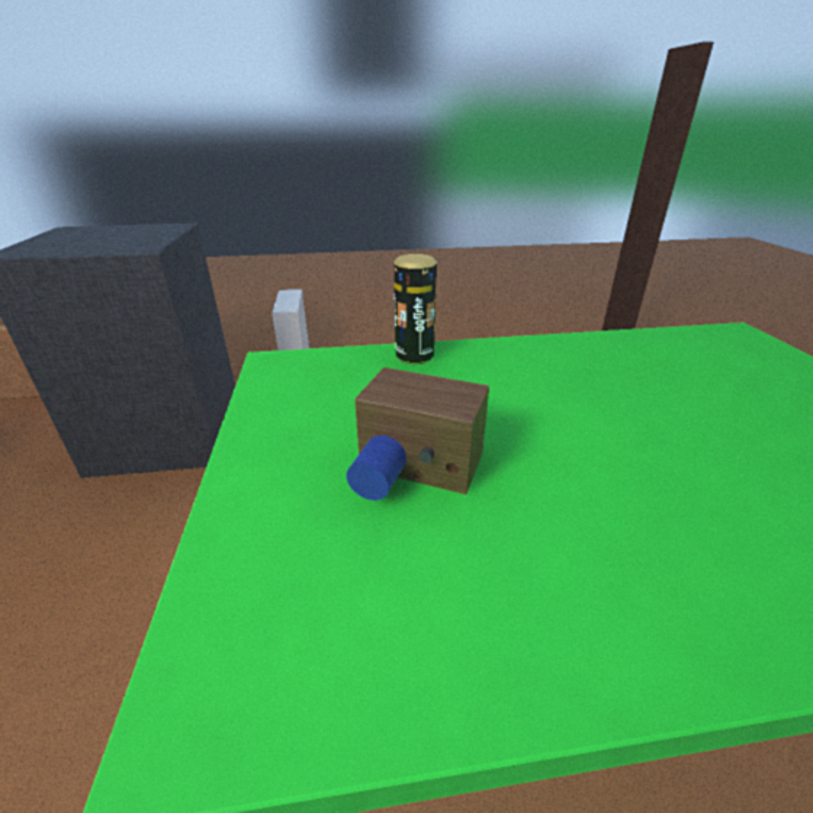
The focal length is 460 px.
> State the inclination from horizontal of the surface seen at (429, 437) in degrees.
~90°.
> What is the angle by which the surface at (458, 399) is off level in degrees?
~0°.
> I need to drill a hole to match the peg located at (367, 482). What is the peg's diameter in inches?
~1.5 inches.
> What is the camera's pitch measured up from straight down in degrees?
~58°.
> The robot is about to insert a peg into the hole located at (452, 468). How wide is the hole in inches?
~0.5 inches.
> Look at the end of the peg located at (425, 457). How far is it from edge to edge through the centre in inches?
~0.5 inches.
